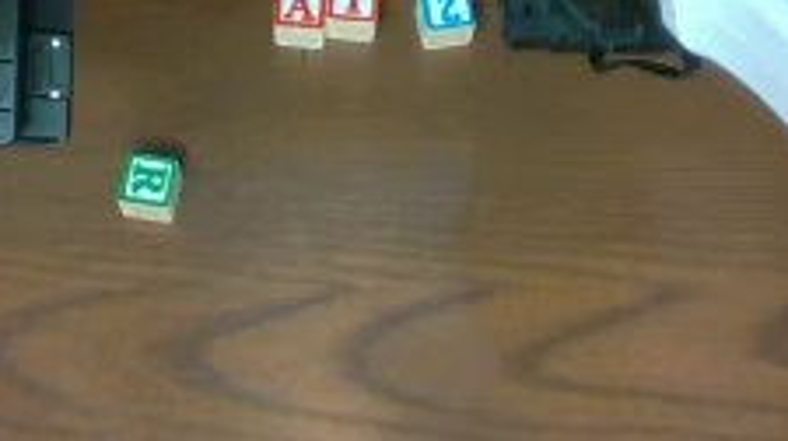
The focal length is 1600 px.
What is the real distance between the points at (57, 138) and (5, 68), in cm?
4.0
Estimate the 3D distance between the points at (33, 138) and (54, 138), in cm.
0.8
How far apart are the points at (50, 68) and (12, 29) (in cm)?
2.9
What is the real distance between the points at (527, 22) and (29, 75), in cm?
29.0
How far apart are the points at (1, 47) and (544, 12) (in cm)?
31.6
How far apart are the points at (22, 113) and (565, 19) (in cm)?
30.7
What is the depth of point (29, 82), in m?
0.645
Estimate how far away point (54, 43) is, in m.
0.644
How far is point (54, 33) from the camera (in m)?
0.650
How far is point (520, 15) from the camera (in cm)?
82.7
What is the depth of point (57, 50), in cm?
64.4
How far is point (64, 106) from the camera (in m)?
0.646
